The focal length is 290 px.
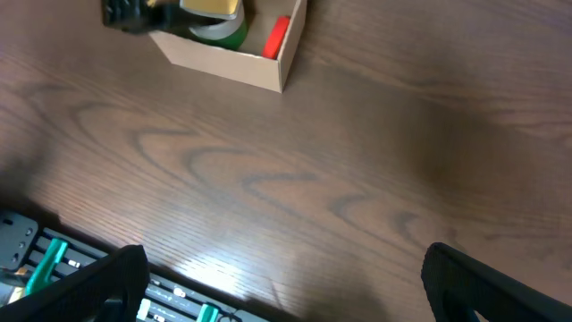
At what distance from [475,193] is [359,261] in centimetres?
20.1

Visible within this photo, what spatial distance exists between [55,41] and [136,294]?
581mm

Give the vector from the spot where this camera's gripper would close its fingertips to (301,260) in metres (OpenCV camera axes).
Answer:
(0.026, 0.110, 0.320)

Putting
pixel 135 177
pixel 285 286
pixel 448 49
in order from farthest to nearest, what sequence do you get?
1. pixel 448 49
2. pixel 135 177
3. pixel 285 286

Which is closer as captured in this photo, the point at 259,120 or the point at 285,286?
the point at 285,286

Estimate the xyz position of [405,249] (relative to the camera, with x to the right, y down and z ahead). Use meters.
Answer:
(0.175, 0.128, 0.414)

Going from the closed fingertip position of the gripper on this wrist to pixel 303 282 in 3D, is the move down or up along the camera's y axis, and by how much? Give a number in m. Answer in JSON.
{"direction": "down", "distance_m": 0.138}

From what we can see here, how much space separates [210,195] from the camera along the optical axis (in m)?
0.43

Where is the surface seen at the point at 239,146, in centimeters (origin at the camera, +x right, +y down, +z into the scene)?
(-6.7, -2.1, 44.9)

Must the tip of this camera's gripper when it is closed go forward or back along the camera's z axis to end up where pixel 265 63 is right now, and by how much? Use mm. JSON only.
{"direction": "forward", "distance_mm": 282}

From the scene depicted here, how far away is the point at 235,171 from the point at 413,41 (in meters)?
0.36

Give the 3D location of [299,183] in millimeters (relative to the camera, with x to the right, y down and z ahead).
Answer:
(25, 36, 436)

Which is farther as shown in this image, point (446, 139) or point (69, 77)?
point (69, 77)

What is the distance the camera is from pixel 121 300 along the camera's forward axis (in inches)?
3.27

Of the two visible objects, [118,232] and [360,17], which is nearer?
[118,232]

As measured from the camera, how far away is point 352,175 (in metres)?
0.44

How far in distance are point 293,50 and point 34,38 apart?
17.57 inches

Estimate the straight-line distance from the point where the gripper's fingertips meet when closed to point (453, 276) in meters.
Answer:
0.05

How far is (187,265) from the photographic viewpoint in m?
0.42

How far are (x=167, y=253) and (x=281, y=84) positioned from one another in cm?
30.1

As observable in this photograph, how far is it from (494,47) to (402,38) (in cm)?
15.1

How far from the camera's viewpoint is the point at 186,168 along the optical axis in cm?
44.4

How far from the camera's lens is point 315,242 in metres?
0.42

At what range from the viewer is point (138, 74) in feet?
1.56

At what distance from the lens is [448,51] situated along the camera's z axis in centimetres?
47.3

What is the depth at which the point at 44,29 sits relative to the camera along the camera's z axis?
49.6 centimetres

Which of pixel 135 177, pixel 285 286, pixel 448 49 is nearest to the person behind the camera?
pixel 285 286
